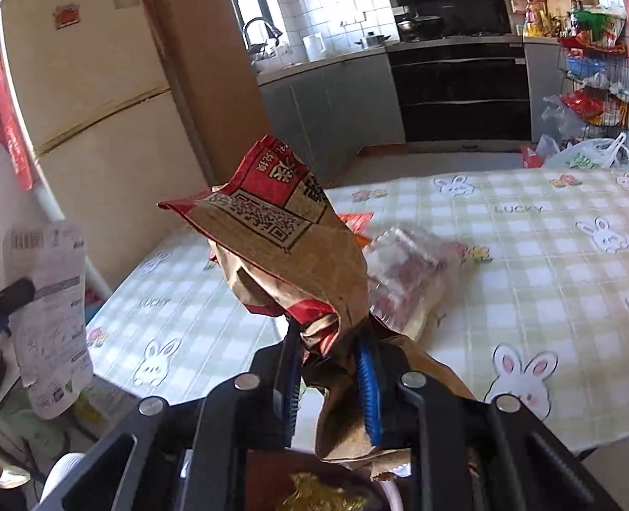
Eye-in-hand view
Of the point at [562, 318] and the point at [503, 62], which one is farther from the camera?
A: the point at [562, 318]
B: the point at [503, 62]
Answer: B
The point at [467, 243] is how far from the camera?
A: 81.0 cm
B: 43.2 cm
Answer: B
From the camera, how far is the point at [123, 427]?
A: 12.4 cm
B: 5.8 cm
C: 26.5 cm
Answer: B
